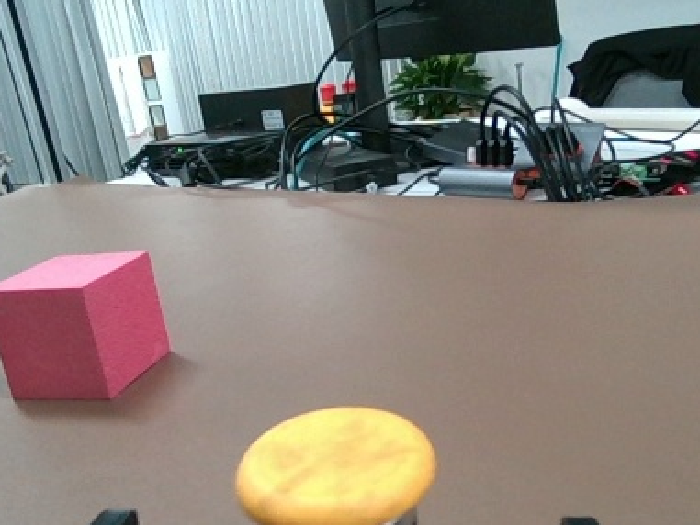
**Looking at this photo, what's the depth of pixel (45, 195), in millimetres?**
1120 millimetres

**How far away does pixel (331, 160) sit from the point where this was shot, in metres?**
0.921 metres

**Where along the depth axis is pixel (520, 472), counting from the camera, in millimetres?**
244 millimetres

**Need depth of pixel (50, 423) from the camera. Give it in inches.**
13.3 inches

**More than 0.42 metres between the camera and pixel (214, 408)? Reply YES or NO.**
NO

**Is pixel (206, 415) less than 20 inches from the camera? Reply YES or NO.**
YES

